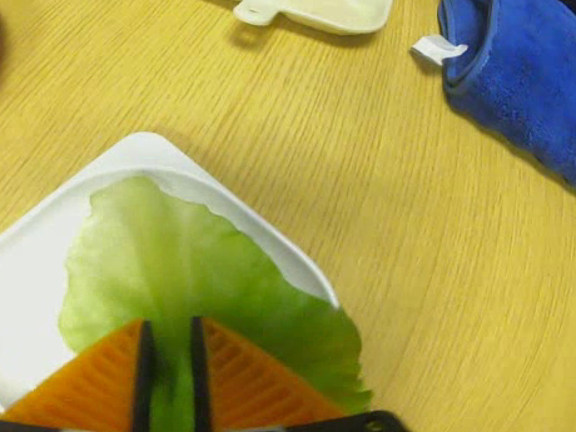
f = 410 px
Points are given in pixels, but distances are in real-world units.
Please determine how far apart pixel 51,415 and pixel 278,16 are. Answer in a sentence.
The distance from pixel 51,415 to pixel 278,16 is 28.2 centimetres.
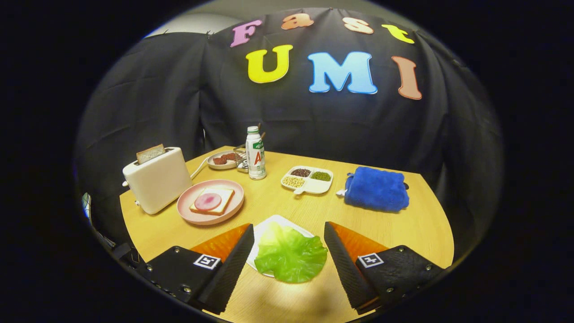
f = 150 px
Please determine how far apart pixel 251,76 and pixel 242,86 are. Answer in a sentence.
The distance from pixel 251,76 to pixel 242,86 is 8.5 centimetres.
